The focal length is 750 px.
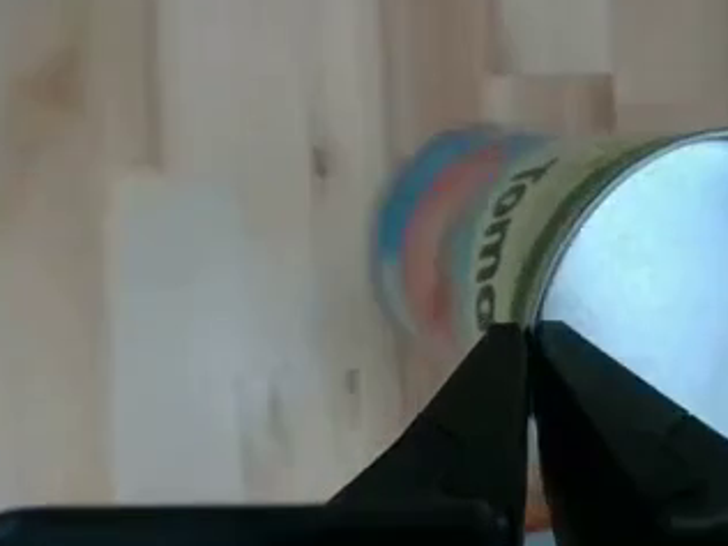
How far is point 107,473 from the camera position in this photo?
10.44 inches

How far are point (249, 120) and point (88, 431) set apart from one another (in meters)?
0.117

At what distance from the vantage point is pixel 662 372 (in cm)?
12.4

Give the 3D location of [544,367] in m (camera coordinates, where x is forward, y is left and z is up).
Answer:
(0.090, -0.022, -0.011)

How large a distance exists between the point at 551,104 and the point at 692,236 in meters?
0.141

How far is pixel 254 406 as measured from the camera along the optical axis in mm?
261

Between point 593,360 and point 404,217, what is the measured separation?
14.6 cm

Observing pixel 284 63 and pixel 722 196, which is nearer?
pixel 722 196

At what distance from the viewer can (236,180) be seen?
0.853 ft

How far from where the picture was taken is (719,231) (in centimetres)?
12.1

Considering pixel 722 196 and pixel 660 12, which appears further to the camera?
pixel 660 12

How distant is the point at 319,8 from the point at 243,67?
0.033 m

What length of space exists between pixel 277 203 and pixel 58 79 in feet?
0.280

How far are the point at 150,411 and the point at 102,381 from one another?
0.062ft

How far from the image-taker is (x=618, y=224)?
11.9cm

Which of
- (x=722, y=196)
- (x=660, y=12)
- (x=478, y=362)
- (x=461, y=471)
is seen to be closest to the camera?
(x=461, y=471)

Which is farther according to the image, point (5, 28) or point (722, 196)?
point (5, 28)

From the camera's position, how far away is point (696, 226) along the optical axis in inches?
4.74

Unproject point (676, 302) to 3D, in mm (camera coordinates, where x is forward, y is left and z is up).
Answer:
(123, -54, -5)

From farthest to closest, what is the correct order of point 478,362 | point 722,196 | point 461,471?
point 722,196, point 478,362, point 461,471

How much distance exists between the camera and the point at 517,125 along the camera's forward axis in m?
0.252

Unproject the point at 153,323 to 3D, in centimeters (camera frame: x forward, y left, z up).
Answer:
(26.3, 7.0, -1.7)

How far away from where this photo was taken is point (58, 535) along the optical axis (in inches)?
1.50
